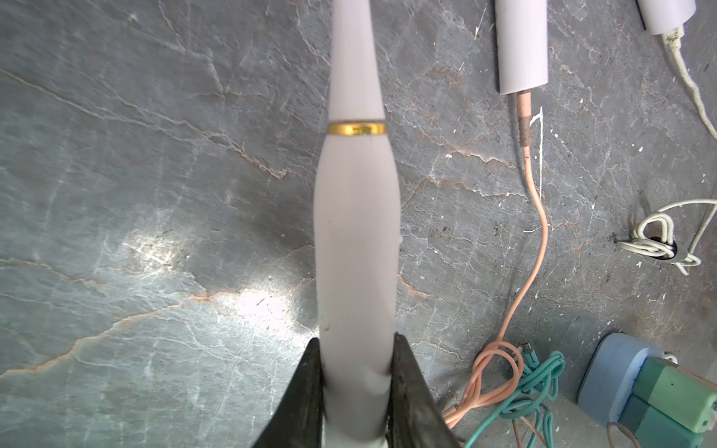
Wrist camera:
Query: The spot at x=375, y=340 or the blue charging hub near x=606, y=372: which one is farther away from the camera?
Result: The blue charging hub near x=606, y=372.
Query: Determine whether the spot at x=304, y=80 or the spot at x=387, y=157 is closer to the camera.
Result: The spot at x=387, y=157.
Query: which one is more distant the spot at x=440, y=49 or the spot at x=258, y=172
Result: The spot at x=440, y=49.
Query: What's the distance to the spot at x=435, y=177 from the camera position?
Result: 156 mm.
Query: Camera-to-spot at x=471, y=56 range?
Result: 149 mm.
